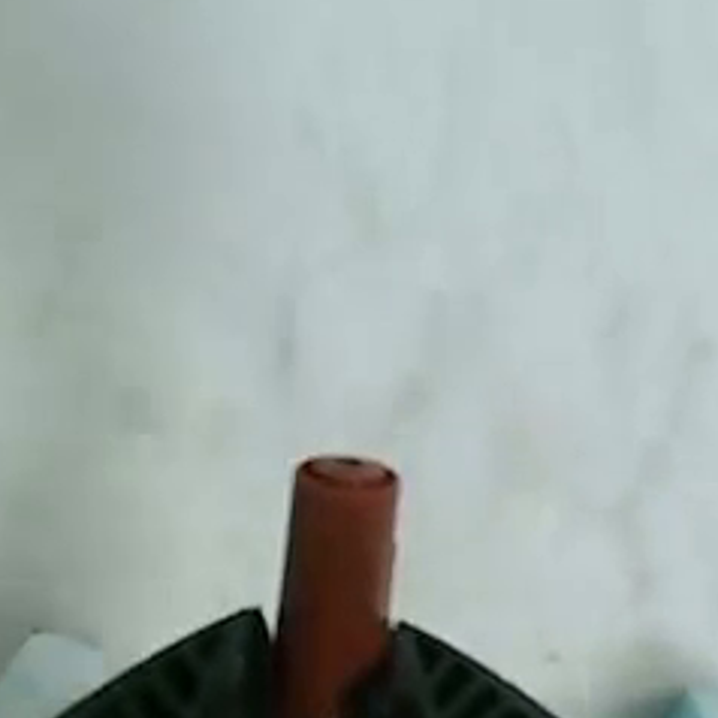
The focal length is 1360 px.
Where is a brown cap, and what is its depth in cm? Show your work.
Location: (339, 541)
Opposite edges: (282, 609), (387, 617)
Apparent span = √((387 - 282)² + (617 - 609)²) = 105 px
True span ≈ 1.0 cm
Distance = focal length · true span / apparent span = 1360 · 1.0 / 105 = 13.0 cm
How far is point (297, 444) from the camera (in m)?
0.185
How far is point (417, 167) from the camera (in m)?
0.175
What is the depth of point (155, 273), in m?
0.180
